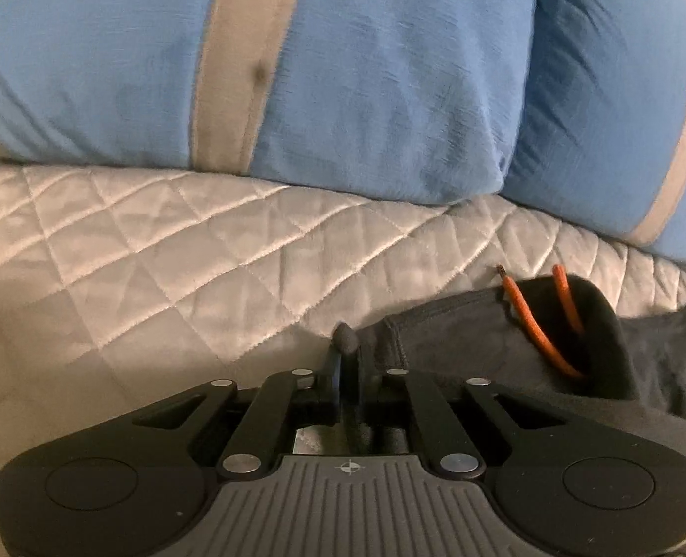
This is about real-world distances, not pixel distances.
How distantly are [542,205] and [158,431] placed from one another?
0.286m

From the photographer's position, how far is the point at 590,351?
150mm

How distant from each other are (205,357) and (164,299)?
3.6cm

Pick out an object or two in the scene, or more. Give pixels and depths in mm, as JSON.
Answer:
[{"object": "pale quilted cover", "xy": [155, 237], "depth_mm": 176}]

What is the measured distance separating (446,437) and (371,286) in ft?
0.404

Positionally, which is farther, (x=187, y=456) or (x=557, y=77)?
(x=557, y=77)

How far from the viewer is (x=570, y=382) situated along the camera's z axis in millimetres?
151

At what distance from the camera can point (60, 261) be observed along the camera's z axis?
5.90 inches

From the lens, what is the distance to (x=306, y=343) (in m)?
0.160

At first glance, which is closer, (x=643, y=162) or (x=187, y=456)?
(x=187, y=456)

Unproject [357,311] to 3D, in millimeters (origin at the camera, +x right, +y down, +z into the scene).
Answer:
(7, 16, 176)

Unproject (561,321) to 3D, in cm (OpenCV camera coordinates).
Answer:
(11.2, 2.3, 16.5)

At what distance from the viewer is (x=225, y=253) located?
0.182 m

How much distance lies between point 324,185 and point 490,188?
10.7cm

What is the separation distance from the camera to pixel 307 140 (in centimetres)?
19.3

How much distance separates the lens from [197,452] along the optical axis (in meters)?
0.066

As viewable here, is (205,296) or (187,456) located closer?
(187,456)

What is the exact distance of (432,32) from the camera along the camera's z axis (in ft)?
0.513
